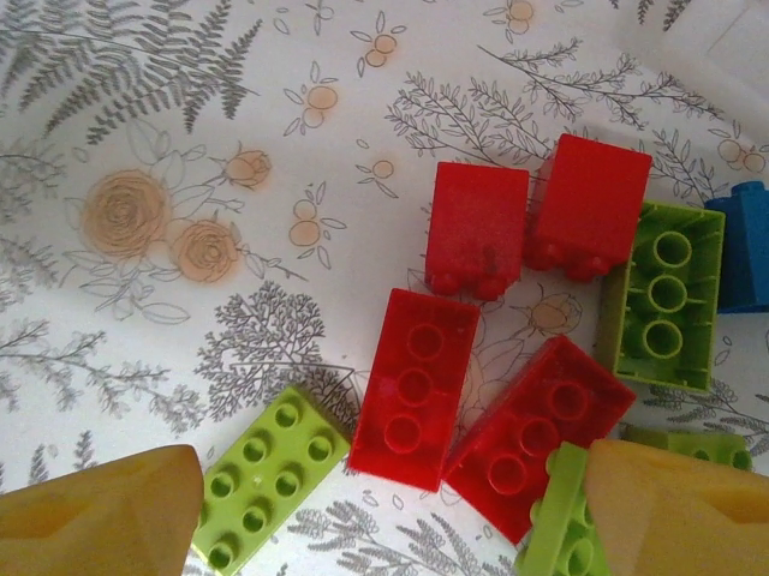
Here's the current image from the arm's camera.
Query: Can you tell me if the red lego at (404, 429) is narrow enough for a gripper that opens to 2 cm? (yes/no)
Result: No.
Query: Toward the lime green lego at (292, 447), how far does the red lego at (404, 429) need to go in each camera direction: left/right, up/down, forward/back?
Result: Left 3.9 cm, down 0.7 cm and forward 0.3 cm.
